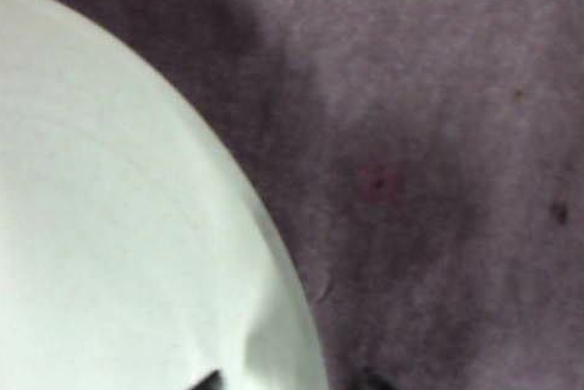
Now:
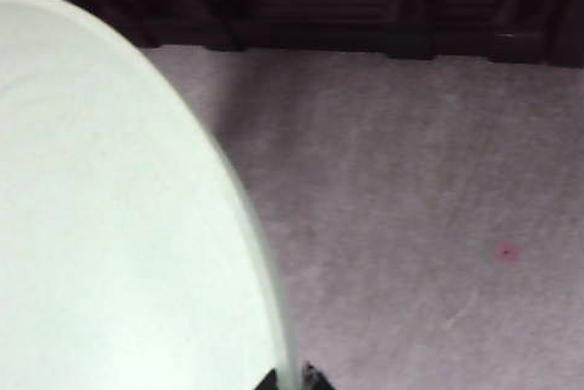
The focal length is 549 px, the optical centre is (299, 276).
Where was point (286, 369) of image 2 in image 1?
moved
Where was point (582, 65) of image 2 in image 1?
out of view
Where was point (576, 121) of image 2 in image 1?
out of view
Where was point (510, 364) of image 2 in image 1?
out of view
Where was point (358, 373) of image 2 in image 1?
out of view
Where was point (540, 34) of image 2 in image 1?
out of view
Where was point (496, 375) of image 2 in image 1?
out of view
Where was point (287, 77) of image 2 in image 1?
out of view
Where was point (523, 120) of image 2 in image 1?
out of view
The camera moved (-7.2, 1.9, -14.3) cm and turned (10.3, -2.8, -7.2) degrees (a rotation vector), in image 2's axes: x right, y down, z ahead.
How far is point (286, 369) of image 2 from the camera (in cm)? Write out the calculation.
Match in image 1: it moved, so can't triangulate
Depth by eye: about 12.2 cm
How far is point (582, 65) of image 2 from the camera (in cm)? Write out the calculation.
Match in image 1: out of view, so can't triangulate
Depth by eye: about 25.0 cm
